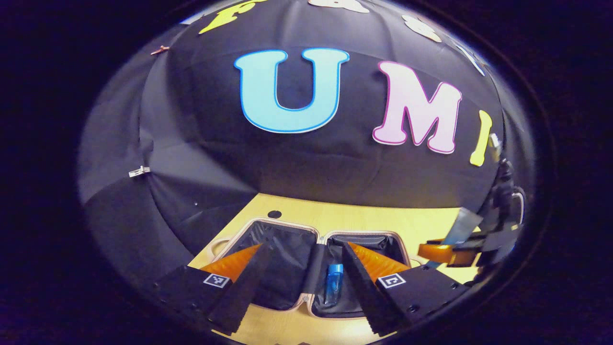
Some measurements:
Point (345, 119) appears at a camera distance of 375mm.
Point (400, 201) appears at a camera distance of 523mm.
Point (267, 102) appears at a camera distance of 356mm.
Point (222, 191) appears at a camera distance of 573mm.
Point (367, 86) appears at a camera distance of 315mm.
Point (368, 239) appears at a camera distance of 357mm.
